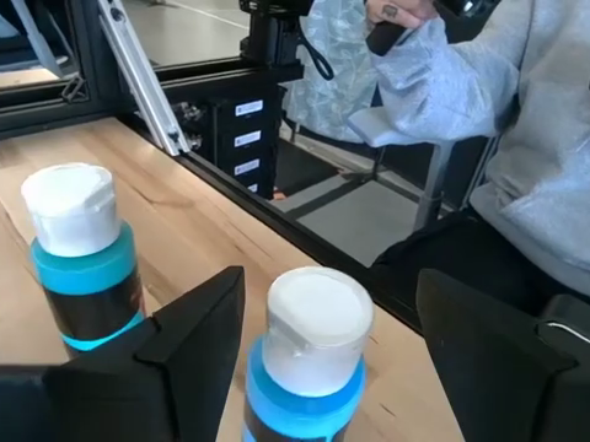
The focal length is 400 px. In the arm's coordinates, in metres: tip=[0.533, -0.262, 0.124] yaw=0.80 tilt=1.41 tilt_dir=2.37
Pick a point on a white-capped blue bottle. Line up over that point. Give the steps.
White-capped blue bottle: at (306, 350)
Where the gripper would land: (335, 293)
Gap right in the image ≈ -0.008 m
Gap up in the image ≈ -0.020 m
Image right, in the arm's axes = (cos(yaw), sin(yaw)) = (cos(0.80), sin(0.80)) = (0.697, 0.717)
Image up, in the arm's axes = (-sin(yaw), cos(yaw)) = (-0.717, 0.697)
Move = gap right × image right + gap up × image up = -0.008 × (0.697, 0.717) + (-0.020) × (-0.717, 0.697) = (0.009, -0.020) m
Target = tip + move = (0.533, -0.262) + (0.009, -0.020) = (0.542, -0.282) m
Length of the move = √(0.009² + (-0.020)²) = 0.022 m
Lined up before moving (within 0.02 m)? 0.022 ≥ 0.02, so no
